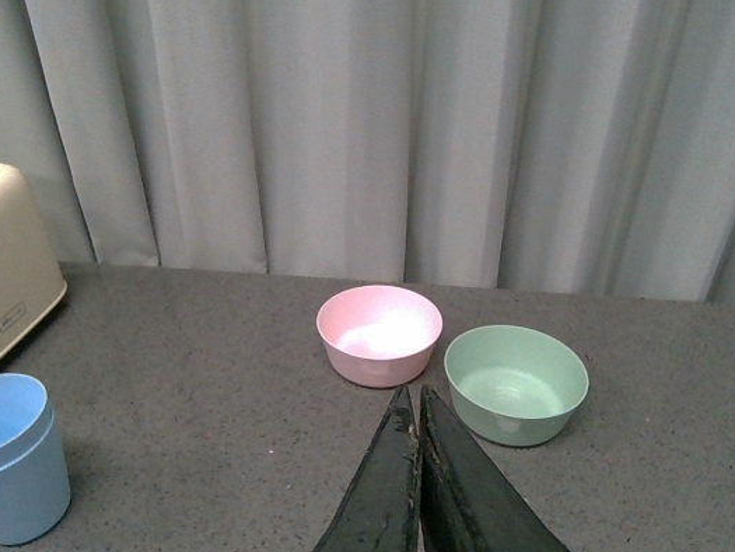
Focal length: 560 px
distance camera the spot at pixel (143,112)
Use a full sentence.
From where the picture was taken, the spot at pixel (143,112) is about 615 mm away.

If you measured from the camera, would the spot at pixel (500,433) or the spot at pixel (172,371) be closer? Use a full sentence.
Depth-wise, of the spot at pixel (500,433) and the spot at pixel (172,371), the nearer is the spot at pixel (500,433).

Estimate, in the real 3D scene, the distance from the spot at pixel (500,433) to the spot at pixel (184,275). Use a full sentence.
Between the spot at pixel (500,433) and the spot at pixel (184,275), the distance is 441 mm.

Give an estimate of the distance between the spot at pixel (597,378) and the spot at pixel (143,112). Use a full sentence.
The real-world distance between the spot at pixel (597,378) and the spot at pixel (143,112) is approximately 554 mm.

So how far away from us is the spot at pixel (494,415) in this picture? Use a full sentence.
By my estimate, the spot at pixel (494,415) is 432 mm from the camera.

